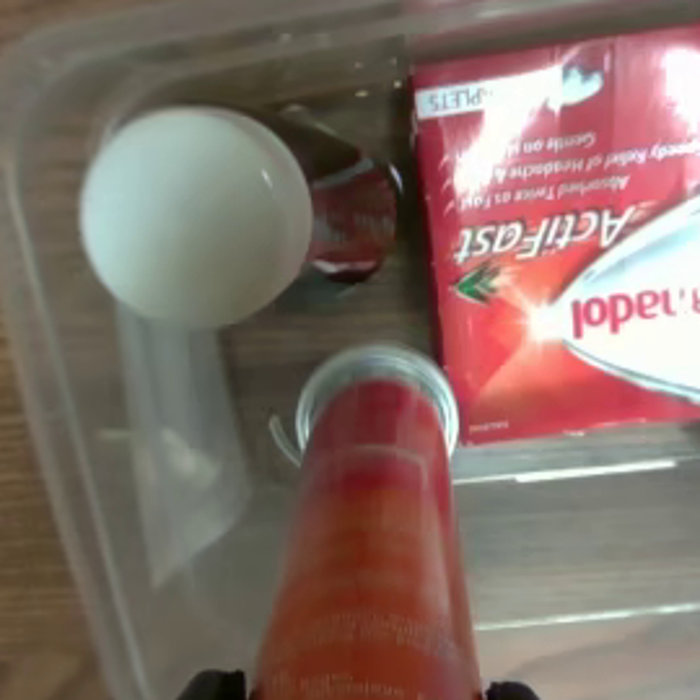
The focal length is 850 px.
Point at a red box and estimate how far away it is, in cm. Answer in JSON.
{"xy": [576, 133], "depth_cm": 18.1}
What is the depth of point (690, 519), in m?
0.247
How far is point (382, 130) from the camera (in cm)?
21.6
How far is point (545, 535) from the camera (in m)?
0.251
